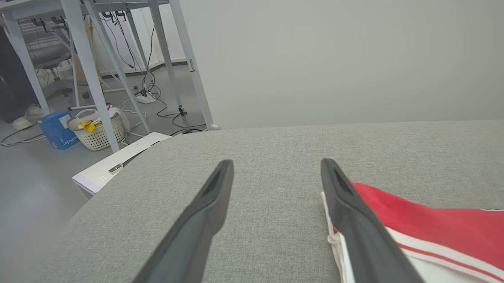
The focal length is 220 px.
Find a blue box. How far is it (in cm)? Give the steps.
Pixel: (51, 123)
Endpoints: (51, 113), (66, 147)
Size in pixels = sqrt((66 - 51)^2 + (147 - 113)^2) = 37 px
True size ≈ 20.7 cm
Depth = focal length * true size / size in pixels = 220 * 20.7 / 37 = 123.1 cm
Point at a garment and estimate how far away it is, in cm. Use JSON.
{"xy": [491, 244], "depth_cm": 16.5}
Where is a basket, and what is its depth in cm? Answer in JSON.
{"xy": [94, 139], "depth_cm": 114.4}
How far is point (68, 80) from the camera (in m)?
2.21
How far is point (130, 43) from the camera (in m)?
2.31
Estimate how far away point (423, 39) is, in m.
0.45
